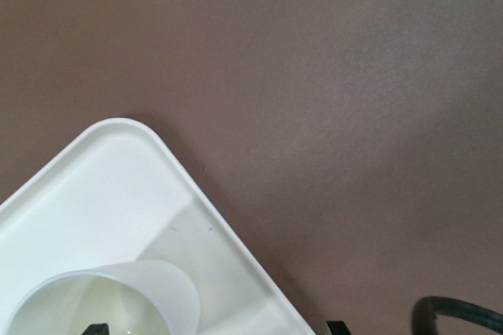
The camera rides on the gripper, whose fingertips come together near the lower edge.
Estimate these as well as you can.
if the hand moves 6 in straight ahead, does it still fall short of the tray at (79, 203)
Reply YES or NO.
NO
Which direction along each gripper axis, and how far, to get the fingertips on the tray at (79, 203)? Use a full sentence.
Move 3.6 in to the left, 1.8 in up and 3.0 in forward.
